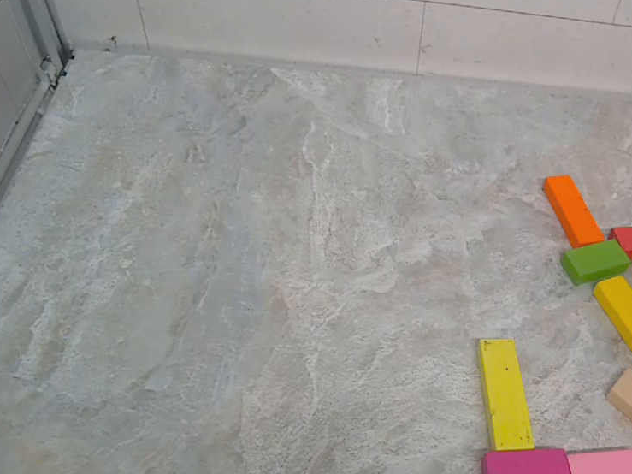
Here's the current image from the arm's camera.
Prompt: the depth at point column 631, row 417?
Response: 38.1 cm.

Prompt: Which one is closer up, point column 116, row 340 or point column 431, row 453?
Response: Point column 431, row 453.

Prompt: Give me the range from the camera to point column 206, row 128.
Response: 59.4 cm.

